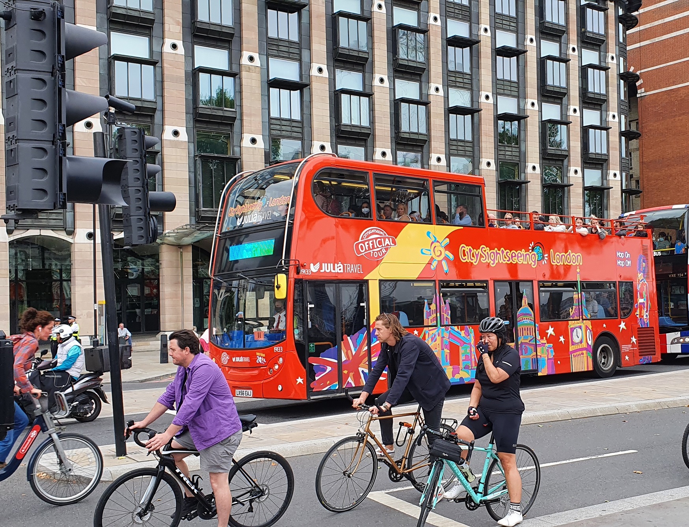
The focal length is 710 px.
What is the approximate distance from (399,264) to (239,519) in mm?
8255

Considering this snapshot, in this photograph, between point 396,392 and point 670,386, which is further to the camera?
point 670,386

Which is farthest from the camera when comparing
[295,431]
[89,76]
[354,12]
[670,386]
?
[354,12]

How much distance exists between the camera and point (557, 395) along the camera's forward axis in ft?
45.5

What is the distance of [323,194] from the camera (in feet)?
41.9

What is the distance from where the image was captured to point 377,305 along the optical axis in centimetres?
1331

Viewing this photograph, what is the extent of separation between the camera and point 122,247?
34.4m

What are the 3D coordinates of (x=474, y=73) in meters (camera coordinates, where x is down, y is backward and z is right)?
(-11.78, -44.16, 8.05)

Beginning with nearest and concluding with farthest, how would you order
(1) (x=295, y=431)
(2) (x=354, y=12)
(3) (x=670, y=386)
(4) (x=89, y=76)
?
(1) (x=295, y=431)
(3) (x=670, y=386)
(4) (x=89, y=76)
(2) (x=354, y=12)

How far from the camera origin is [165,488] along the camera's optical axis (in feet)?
17.7

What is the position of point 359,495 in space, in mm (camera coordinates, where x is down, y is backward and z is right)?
(2209, -6773, 139)

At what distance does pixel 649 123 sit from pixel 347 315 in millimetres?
57990

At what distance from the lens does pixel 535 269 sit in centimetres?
1647

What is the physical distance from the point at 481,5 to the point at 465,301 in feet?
113

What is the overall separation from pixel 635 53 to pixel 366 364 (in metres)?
60.3

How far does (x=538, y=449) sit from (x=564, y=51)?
145 feet

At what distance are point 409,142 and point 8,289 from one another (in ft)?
73.8

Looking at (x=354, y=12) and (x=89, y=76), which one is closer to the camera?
(x=89, y=76)

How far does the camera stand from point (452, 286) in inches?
579

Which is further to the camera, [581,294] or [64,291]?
[64,291]

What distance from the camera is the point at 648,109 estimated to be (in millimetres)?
62594

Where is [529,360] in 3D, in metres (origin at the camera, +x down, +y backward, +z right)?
(2.21, -16.19, 4.22)

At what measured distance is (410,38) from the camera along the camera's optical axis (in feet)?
136
